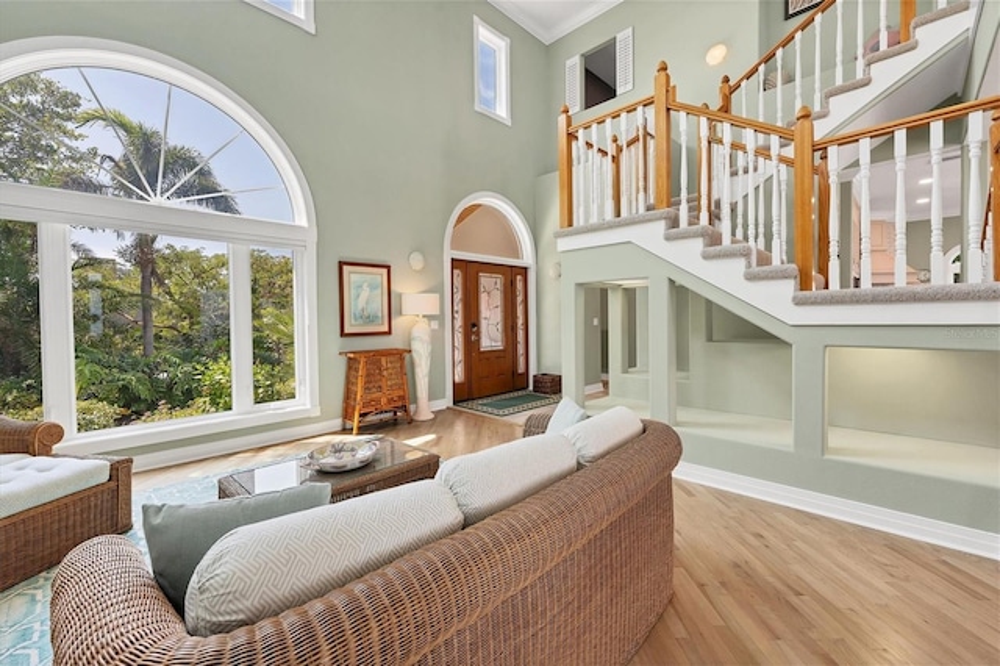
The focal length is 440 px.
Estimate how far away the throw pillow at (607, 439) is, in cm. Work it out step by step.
Endpoints: (575, 451), (640, 417)
Real size: about 27.3 cm
Size in the image = sqrt((640 - 575)^2 + (451 - 417)^2) = 73 px
Distance from the camera = focal length * real size / size in the image = 440 * 27.3 / 73 = 164.5 cm
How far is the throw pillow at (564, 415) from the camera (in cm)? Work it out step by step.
Endpoints: (573, 400), (547, 433)
Real size: about 20.3 cm
Size in the image = sqrt((573 - 547)^2 + (433 - 400)^2) = 42 px
Distance from the camera = focal length * real size / size in the image = 440 * 20.3 / 42 = 212.7 cm
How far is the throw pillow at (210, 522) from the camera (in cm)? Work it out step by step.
Endpoints: (142, 524), (330, 500)
Real size: about 40.5 cm
Size in the image = sqrt((330 - 142)^2 + (524 - 500)^2) = 190 px
Distance from the camera = focal length * real size / size in the image = 440 * 40.5 / 190 = 93.8 cm
